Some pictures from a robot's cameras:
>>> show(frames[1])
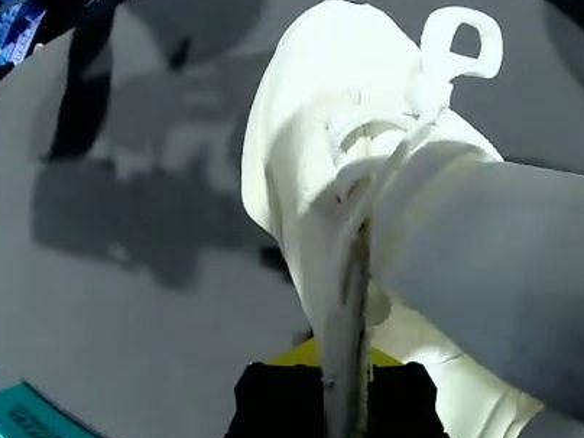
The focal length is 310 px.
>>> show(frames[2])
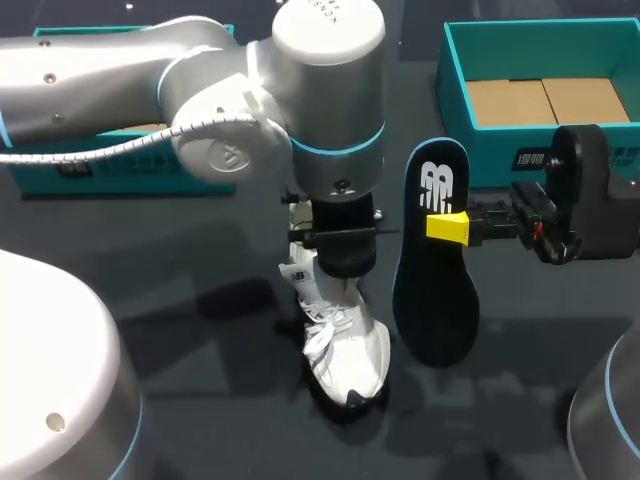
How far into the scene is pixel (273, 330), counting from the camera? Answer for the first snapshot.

24.0 centimetres, roughly.

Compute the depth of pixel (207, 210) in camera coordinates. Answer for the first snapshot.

Its depth is about 25.6 centimetres.

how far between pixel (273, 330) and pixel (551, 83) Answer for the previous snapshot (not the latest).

Around 34.3 centimetres, point to point.

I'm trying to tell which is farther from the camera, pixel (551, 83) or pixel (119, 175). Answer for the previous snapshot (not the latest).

That would be pixel (119, 175).

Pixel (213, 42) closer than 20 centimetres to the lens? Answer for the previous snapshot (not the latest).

no

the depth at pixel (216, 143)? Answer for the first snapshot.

Estimated at 25.7 centimetres.

